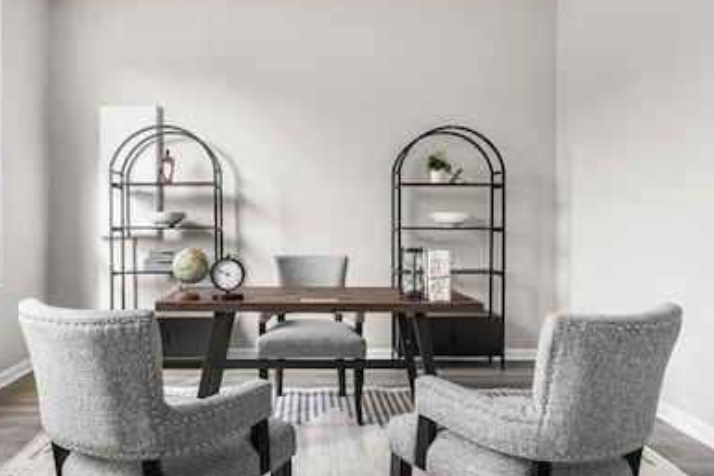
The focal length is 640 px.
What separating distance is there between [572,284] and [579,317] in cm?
338

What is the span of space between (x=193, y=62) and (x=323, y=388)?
2.59 meters

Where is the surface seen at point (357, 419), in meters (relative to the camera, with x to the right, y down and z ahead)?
(-0.01, 0.93, 3.27)

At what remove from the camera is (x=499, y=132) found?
4.89 m

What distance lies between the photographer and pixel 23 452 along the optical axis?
2754 millimetres

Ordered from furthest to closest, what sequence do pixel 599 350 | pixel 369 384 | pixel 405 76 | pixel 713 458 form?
pixel 405 76 > pixel 369 384 > pixel 713 458 > pixel 599 350

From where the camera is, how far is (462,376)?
423cm

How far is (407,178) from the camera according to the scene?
483cm

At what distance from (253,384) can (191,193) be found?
3.19 m

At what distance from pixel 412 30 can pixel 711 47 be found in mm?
2203

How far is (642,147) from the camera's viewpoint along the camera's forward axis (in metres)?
3.76

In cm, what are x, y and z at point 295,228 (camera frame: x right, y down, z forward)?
(-47, -7, 476)

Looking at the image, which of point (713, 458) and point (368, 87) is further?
point (368, 87)

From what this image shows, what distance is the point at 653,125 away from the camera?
3631 millimetres

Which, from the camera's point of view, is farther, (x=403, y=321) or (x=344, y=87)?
(x=344, y=87)

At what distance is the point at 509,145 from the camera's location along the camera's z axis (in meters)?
4.89

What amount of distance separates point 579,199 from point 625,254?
73 cm

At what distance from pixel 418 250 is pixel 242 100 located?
89.9 inches

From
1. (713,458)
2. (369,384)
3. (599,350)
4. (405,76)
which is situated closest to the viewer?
(599,350)

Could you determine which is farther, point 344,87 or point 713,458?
point 344,87

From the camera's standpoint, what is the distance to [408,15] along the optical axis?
482 cm

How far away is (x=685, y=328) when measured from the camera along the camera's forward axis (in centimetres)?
339

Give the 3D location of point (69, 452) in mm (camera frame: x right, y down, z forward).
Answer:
(-763, 570, 1630)
